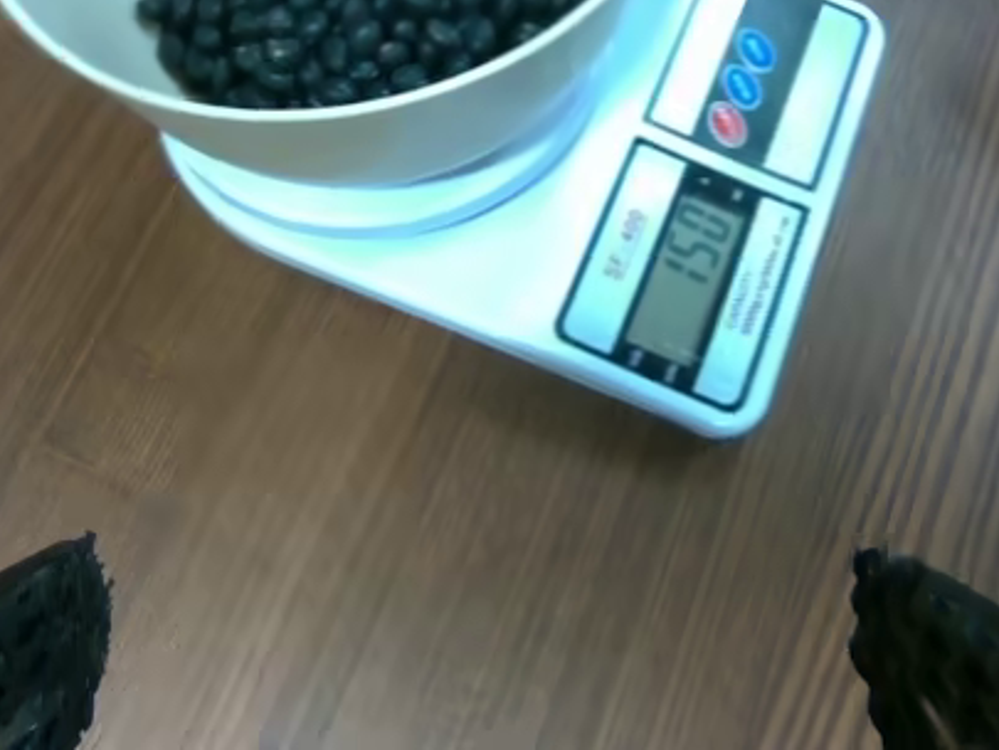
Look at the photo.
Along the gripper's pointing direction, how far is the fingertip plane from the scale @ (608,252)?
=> 14.3 cm
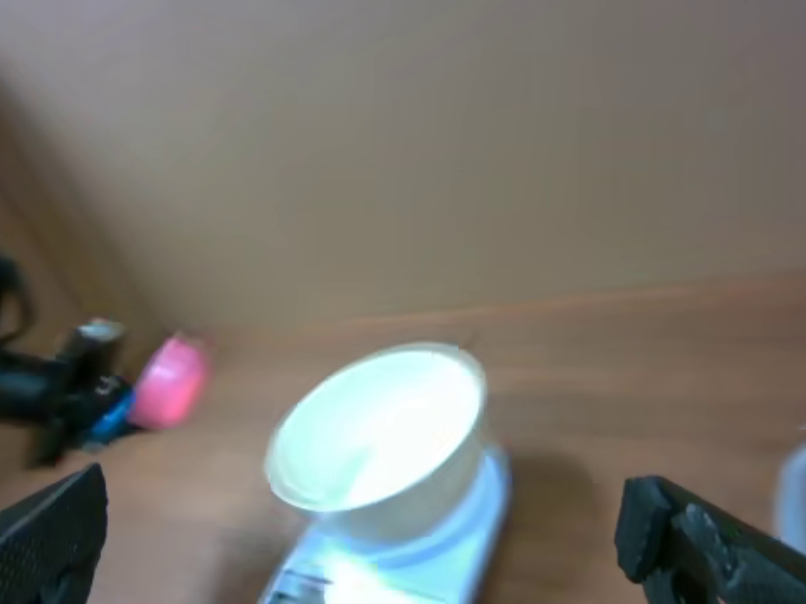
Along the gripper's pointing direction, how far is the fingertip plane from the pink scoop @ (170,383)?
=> 29.4 cm
